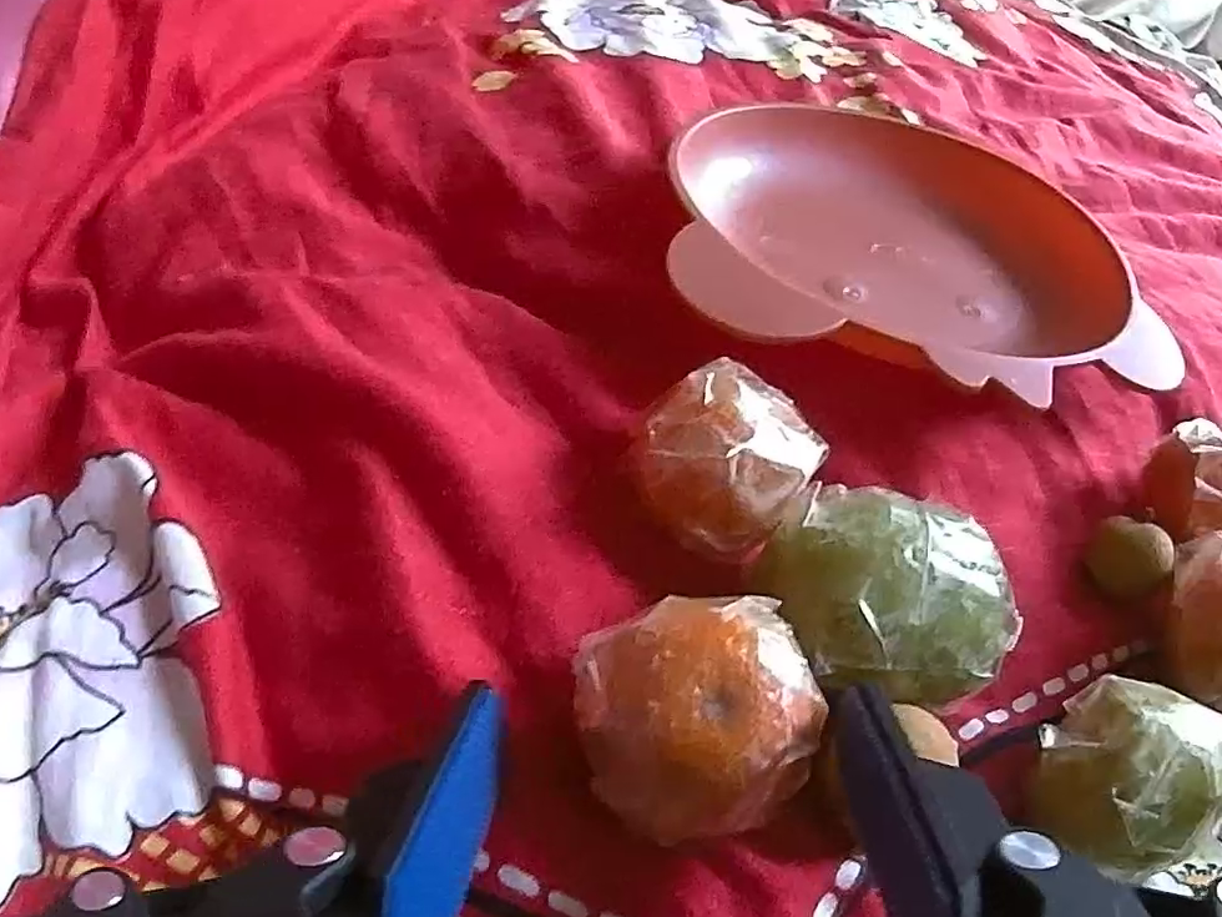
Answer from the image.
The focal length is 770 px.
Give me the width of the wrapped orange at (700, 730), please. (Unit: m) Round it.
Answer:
0.04 m
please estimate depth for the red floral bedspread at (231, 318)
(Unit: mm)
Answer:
173 mm
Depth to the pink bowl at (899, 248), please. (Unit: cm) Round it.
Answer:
24 cm
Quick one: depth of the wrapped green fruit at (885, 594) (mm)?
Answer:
134 mm
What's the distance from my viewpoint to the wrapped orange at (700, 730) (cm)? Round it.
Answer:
11 cm
